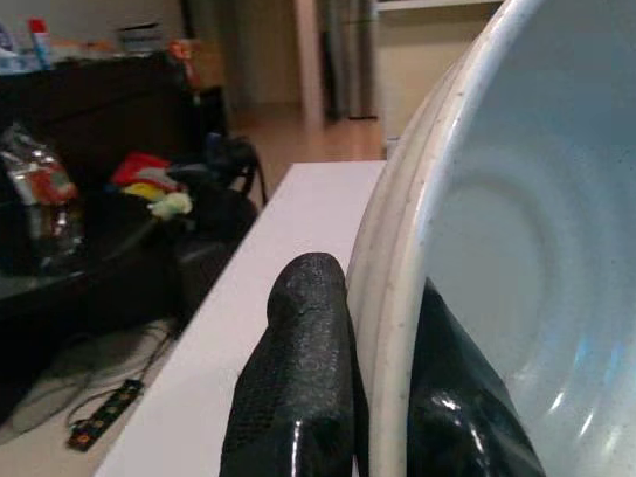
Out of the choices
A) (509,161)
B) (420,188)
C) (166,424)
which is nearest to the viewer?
(420,188)

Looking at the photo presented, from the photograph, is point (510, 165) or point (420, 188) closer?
point (420, 188)

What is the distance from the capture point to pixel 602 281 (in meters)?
0.135

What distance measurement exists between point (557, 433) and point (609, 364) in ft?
0.082

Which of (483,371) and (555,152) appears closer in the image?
(483,371)

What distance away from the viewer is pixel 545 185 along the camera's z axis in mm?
121

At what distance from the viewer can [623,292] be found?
135 mm

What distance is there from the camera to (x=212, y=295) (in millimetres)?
434

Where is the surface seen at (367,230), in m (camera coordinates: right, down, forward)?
(0.008, -0.001, 0.077)

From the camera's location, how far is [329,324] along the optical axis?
6.7cm

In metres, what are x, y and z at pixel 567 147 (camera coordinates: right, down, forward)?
(0.062, -0.022, 0.118)

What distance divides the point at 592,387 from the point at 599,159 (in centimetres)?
6.4

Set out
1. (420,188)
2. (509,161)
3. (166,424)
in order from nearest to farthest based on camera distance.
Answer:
(420,188) < (509,161) < (166,424)

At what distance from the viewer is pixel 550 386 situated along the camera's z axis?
13.5cm

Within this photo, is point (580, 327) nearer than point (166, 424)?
Yes

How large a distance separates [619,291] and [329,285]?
0.341 ft

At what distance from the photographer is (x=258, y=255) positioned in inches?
19.82

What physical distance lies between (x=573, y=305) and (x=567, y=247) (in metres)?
0.018

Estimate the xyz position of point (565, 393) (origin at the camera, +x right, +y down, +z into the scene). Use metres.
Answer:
(0.070, 0.044, 0.135)

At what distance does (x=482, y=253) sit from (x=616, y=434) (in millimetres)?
68

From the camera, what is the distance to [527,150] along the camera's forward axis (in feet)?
0.373

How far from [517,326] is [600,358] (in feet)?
0.094

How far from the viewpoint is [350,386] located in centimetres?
6.1
